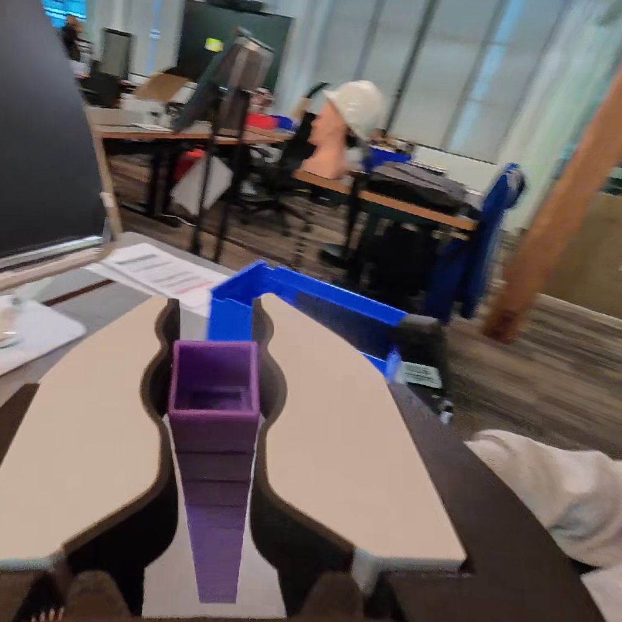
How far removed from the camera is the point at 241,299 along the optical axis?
0.836 m

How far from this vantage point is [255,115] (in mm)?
4772

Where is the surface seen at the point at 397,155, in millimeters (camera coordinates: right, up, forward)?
(431, 859, 2826)

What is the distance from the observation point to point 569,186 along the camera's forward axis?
2896 millimetres

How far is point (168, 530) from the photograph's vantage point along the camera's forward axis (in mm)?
70

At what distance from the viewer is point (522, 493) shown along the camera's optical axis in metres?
0.524

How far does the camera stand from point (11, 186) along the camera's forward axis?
1.634 ft

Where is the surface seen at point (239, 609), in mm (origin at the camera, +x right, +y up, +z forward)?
(-64, -254, 382)

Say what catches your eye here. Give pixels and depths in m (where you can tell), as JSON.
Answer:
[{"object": "blue bin", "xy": [305, 308]}, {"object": "paper sheet", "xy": [165, 274], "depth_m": 0.952}, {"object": "long purple square tube", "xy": [212, 454], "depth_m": 0.117}]

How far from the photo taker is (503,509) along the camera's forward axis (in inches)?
2.94

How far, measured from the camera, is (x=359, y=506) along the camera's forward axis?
0.234 ft
